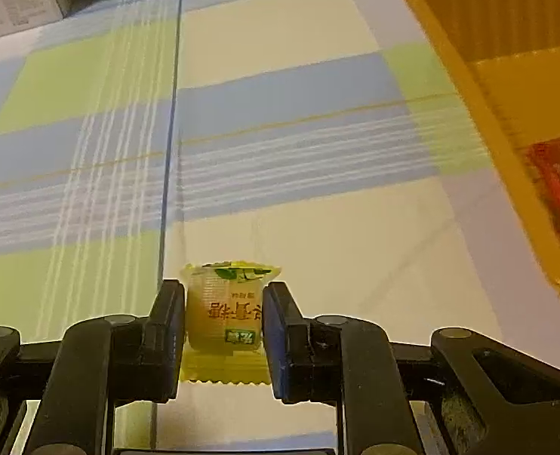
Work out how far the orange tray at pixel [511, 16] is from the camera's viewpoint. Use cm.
About 37.2 cm.

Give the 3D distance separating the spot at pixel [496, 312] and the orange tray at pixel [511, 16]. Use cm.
About 23.1 cm.

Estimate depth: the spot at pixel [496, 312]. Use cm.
About 26.5 cm.

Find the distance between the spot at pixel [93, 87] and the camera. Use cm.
About 48.1 cm.

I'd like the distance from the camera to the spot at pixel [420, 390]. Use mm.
About 90 mm.

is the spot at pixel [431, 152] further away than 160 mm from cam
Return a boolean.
True

